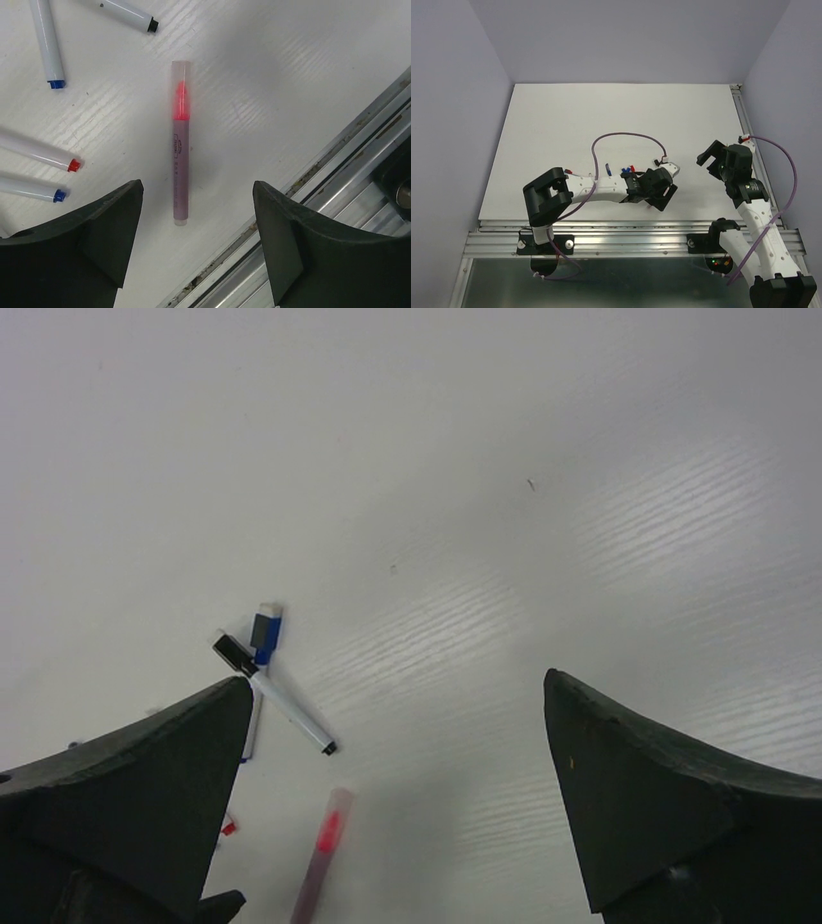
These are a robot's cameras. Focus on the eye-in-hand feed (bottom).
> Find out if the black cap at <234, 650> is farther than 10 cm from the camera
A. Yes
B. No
A
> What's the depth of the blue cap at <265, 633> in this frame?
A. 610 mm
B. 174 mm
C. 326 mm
C
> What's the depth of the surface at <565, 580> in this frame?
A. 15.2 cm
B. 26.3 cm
B
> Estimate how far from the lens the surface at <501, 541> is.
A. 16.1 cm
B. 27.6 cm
B
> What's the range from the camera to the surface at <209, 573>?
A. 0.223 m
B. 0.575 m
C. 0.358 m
C
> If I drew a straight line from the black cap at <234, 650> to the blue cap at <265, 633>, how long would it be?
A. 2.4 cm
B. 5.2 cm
A
